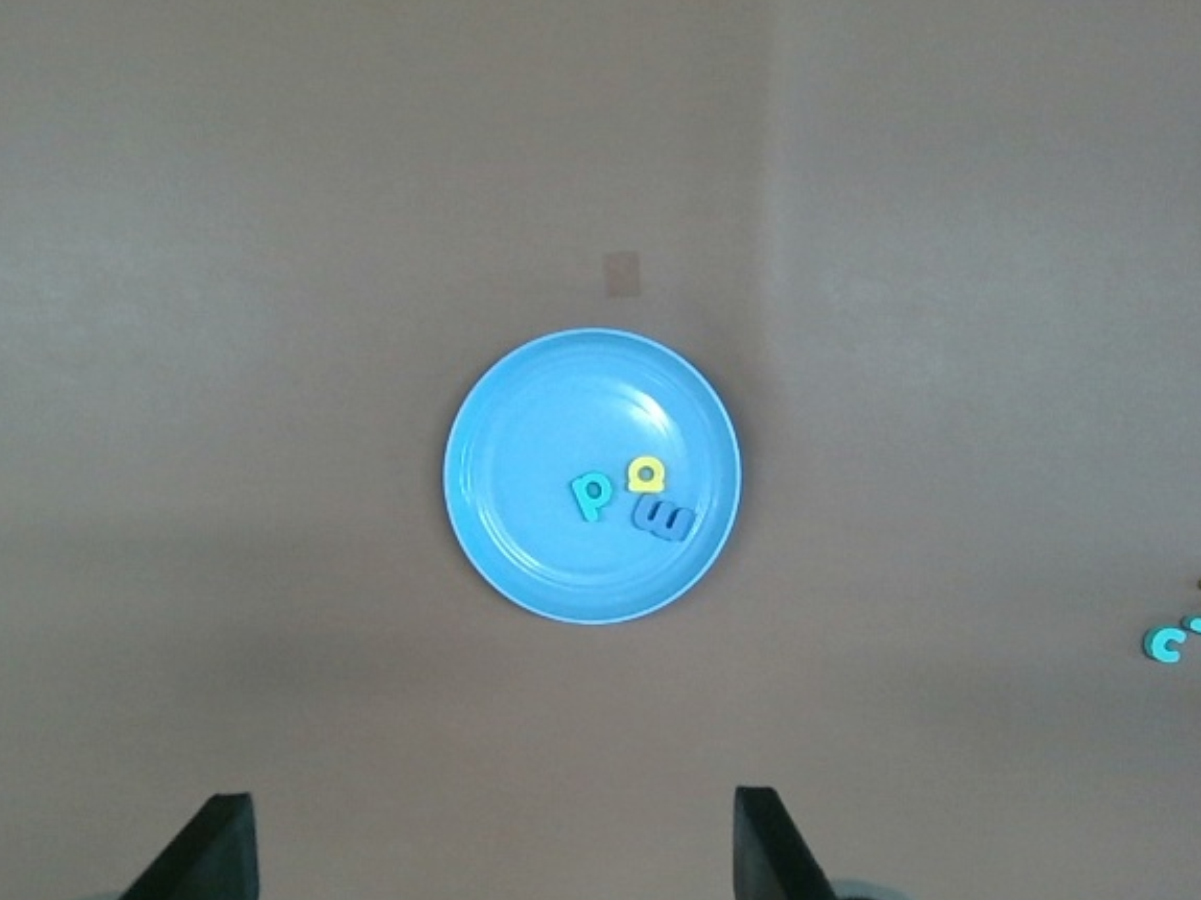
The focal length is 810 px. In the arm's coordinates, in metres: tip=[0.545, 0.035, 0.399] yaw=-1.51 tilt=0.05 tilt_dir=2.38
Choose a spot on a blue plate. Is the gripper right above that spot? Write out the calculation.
Blue plate: at (573, 531)
Going straight down, the gripper lands at: (556, 518)
Offset right in the image ≈ 0.011 m
Offset up in the image ≈ -0.009 m
Image right, in the arm's axes = (cos(yaw), sin(yaw)) = (cos(-1.51), sin(-1.51)) = (0.061, -0.998)
Image up, in the arm's axes = (-sin(yaw), cos(yaw)) = (0.998, 0.061)
Move = offset right * image right + offset up * image up = 0.011 * (0.061, -0.998) + (-0.009) * (0.998, 0.061) = (-0.008, -0.012) m
Target = tip + move = (0.545, 0.035) + (-0.008, -0.012) = (0.537, 0.023) m
Length of the move = sqrt((-0.008)^2 + (-0.012)^2) = 0.014 m
Lined up (within 0.02 m)? 0.014 < 0.02, so yes
